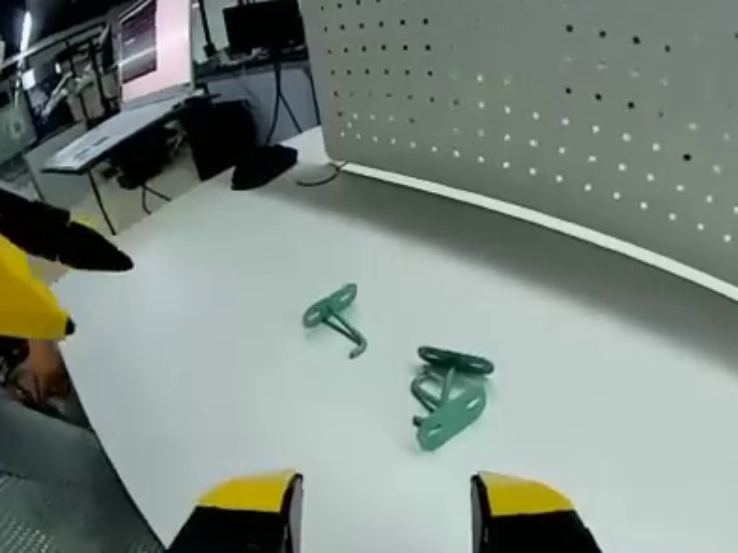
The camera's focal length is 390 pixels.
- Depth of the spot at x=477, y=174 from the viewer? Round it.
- approx. 36 cm
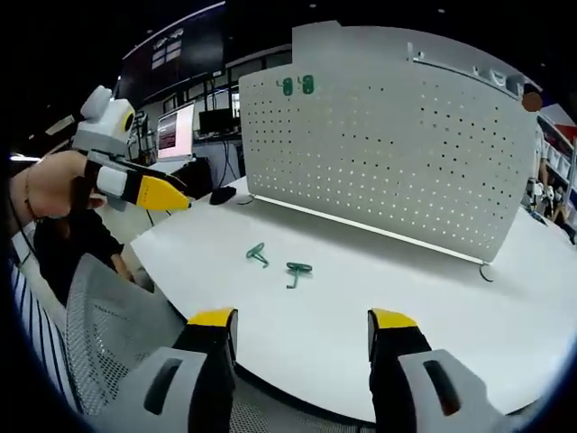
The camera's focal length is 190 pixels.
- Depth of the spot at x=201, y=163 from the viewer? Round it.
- approx. 229 cm
